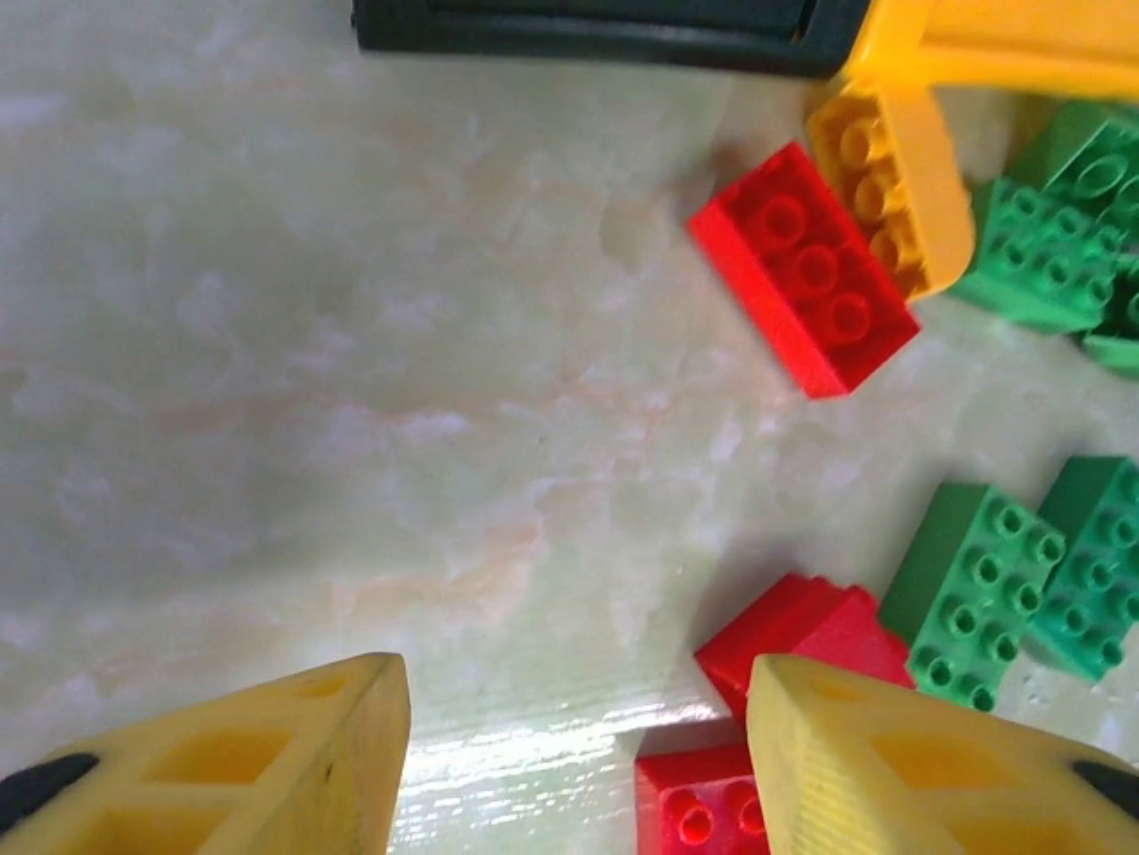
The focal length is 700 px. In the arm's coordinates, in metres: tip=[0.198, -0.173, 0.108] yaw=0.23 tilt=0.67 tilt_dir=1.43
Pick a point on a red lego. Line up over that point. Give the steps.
Red lego: at (789, 250)
Spot straight below the gripper: (484, 574)
Error right in the picture ~ 0.079 m
Error up in the picture ~ 0.087 m
Picture right, in the arm's axes = (cos(yaw), sin(yaw)) = (cos(0.23), sin(0.23)) = (0.974, 0.228)
Picture up, in the arm's axes = (-sin(yaw), cos(yaw)) = (-0.228, 0.974)
Move = error right * picture right + error up * picture up = 0.079 * (0.974, 0.228) + 0.087 * (-0.228, 0.974) = (0.057, 0.103) m
Goal = tip + move = (0.198, -0.173) + (0.057, 0.103) = (0.255, -0.070) m
Distance to move = sqrt(0.057**2 + 0.103**2) = 0.118 m
Already lined up (within 0.02 m)? 0.118 >= 0.02, so no
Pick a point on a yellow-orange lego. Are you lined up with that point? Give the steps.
Yellow-orange lego: at (880, 138)
Spot straight below the gripper: (484, 574)
Error right in the picture ~ 0.103 m
Error up in the picture ~ 0.120 m
Picture right, in the arm's axes = (cos(yaw), sin(yaw)) = (cos(0.23), sin(0.23)) = (0.974, 0.228)
Picture up, in the arm's axes = (-sin(yaw), cos(yaw)) = (-0.228, 0.974)
Move = error right * picture right + error up * picture up = 0.103 * (0.974, 0.228) + 0.120 * (-0.228, 0.974) = (0.073, 0.140) m
Goal = tip + move = (0.198, -0.173) + (0.073, 0.140) = (0.271, -0.033) m
Distance to move = sqrt(0.073**2 + 0.140**2) = 0.158 m
Lined up (within 0.02 m)? 0.158 >= 0.02, so no
